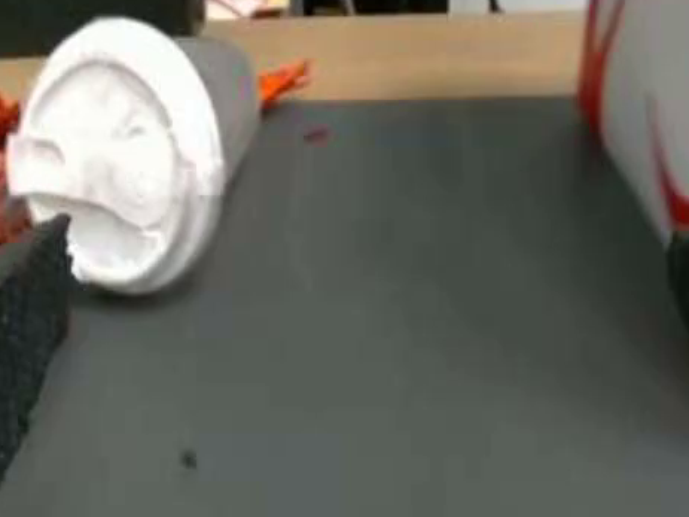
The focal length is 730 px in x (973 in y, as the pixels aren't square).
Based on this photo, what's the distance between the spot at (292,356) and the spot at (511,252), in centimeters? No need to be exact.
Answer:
Roughly 12cm.
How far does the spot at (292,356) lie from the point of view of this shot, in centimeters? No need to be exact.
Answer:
It's about 29cm away.
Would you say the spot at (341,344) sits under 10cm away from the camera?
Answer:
No
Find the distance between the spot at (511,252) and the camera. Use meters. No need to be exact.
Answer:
0.34m or so.
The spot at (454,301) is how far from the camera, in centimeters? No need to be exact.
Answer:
31cm.
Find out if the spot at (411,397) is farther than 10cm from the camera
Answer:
Yes
